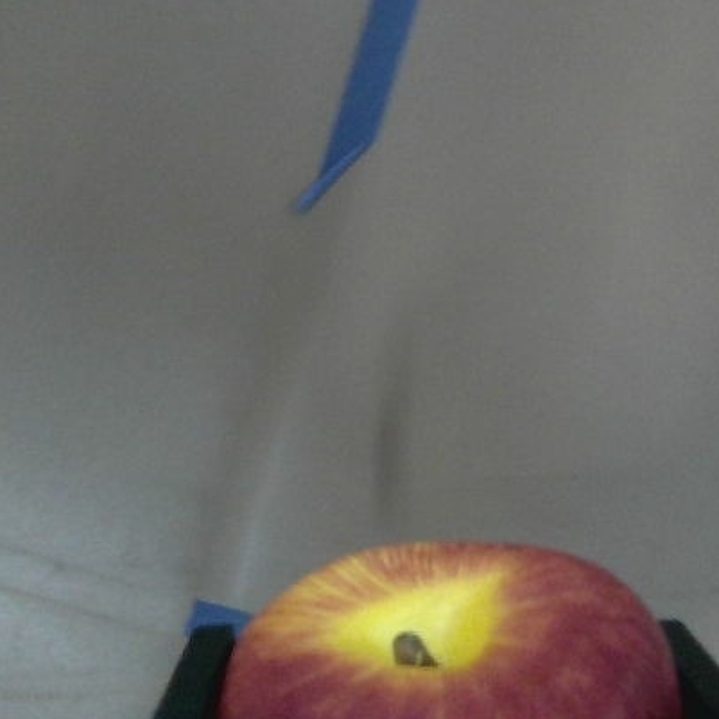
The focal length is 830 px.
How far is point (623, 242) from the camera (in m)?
0.182
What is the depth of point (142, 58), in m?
0.179
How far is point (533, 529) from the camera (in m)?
0.193
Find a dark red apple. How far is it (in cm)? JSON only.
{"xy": [415, 664], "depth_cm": 13.3}
